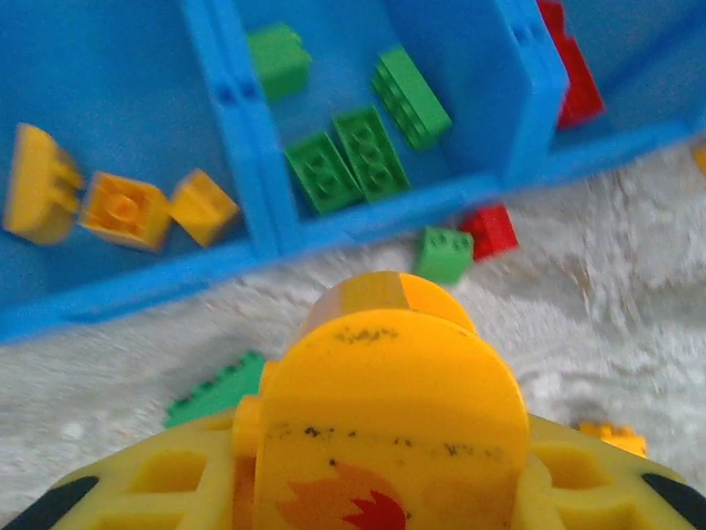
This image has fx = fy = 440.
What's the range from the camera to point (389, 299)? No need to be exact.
0.07 m
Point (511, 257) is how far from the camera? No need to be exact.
0.32 m
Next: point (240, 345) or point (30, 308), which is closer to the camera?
point (30, 308)
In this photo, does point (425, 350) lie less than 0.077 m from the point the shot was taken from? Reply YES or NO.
YES
